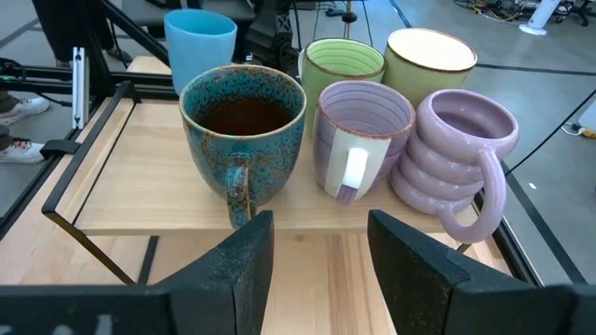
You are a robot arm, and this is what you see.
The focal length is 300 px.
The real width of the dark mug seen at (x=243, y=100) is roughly 103 millimetres.
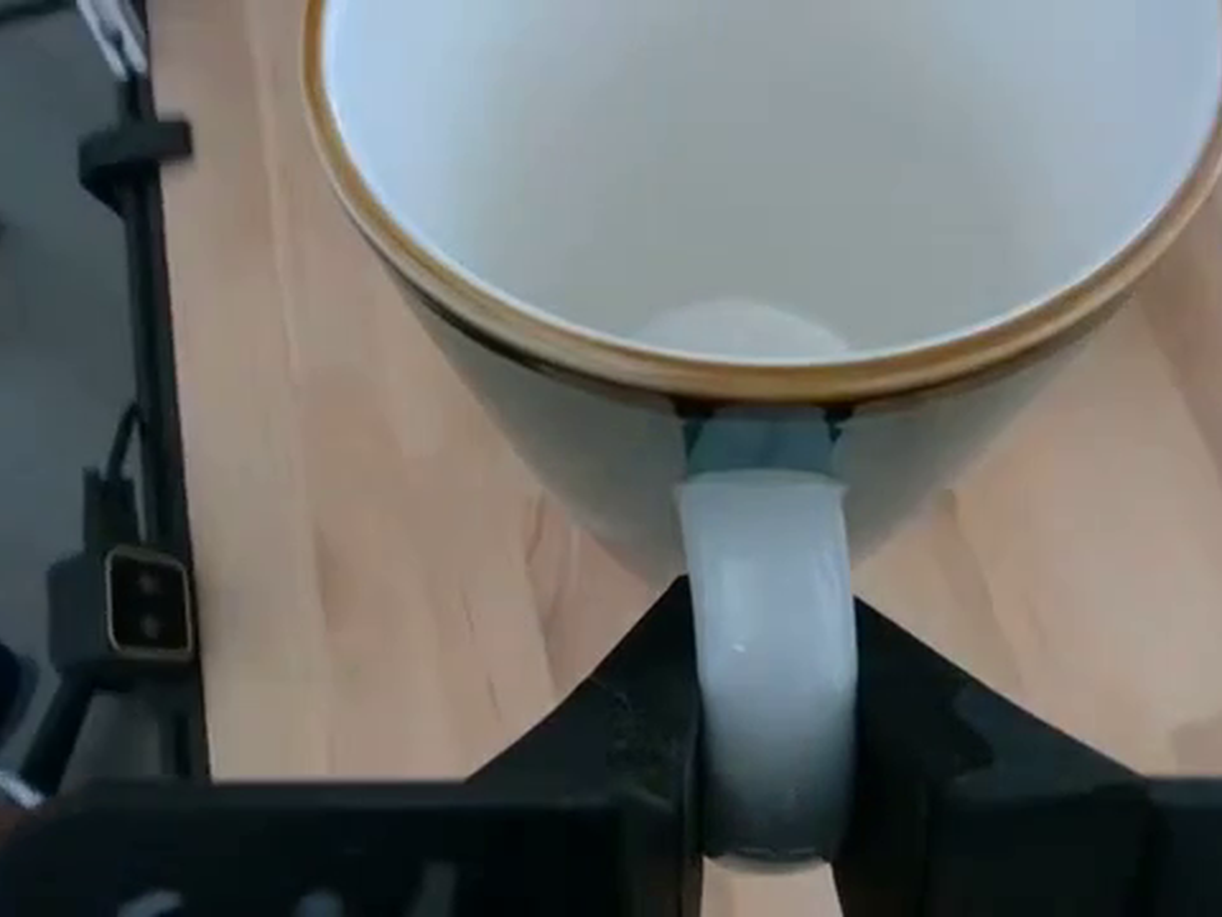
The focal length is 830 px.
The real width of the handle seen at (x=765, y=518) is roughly 15 millimetres.
